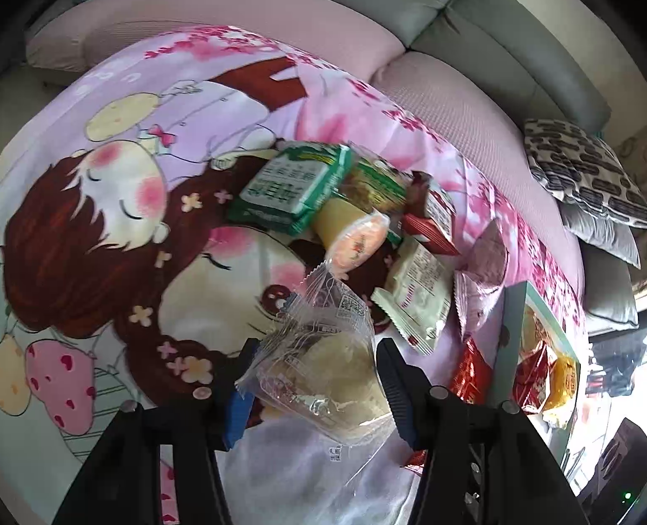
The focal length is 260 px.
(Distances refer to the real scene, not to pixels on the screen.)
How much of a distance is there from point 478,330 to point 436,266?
0.276ft

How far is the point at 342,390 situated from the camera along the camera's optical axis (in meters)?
0.093

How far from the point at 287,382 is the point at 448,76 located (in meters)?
0.710

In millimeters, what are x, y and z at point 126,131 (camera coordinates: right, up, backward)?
(-144, 101, -130)

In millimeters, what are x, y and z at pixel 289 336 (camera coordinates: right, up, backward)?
(-14, -30, -101)

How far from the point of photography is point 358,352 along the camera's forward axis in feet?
0.333

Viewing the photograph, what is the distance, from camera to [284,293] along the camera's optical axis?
0.487ft

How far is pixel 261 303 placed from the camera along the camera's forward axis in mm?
142

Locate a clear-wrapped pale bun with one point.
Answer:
[319,367]

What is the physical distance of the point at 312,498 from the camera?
10.8 centimetres

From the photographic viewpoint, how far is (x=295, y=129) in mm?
187

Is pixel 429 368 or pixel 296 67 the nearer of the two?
pixel 429 368

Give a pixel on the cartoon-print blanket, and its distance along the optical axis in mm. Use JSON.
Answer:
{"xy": [110, 225], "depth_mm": 117}

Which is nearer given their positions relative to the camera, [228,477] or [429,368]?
[228,477]

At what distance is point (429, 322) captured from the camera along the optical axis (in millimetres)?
160

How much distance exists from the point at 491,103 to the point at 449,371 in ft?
2.481

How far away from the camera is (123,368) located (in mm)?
99

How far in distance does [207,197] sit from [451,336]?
206mm

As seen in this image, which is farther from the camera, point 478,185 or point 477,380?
point 478,185
